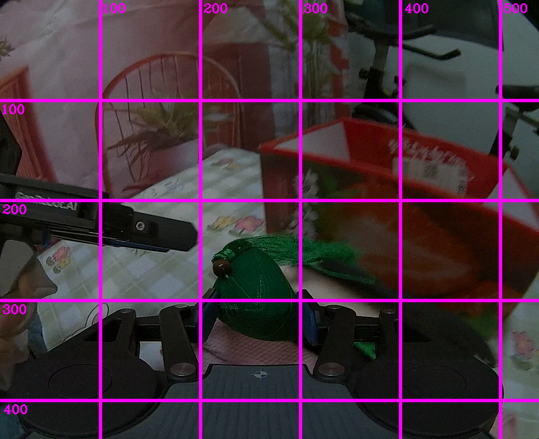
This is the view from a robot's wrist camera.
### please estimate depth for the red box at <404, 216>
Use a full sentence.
The red box at <404, 216> is at a depth of 21.0 cm.

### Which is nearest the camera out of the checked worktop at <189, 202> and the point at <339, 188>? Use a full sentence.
The nearer to the camera, of the checked worktop at <189, 202> and the point at <339, 188>, is the point at <339, 188>.

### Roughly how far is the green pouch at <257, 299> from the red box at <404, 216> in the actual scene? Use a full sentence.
The direct distance between the green pouch at <257, 299> and the red box at <404, 216> works out to 17.2 cm.

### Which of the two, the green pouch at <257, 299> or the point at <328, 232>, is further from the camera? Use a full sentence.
Looking at the green pouch at <257, 299> and the point at <328, 232>, the one further back is the point at <328, 232>.

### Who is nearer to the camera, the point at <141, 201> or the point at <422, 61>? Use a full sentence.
The nearer to the camera, of the point at <141, 201> and the point at <422, 61>, is the point at <141, 201>.

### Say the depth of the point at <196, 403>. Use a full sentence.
The distance from the camera to the point at <196, 403> comes out to 4.6 cm.

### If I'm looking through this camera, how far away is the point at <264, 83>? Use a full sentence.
Relative to the camera, the point at <264, 83> sits at a depth of 77.0 cm.

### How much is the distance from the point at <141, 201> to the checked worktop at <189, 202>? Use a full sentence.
The point at <141, 201> and the checked worktop at <189, 202> are 13.2 cm apart.

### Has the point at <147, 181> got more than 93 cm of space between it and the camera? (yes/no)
No

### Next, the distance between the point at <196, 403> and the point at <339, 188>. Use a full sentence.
The distance from the point at <196, 403> to the point at <339, 188> is 23.8 cm.

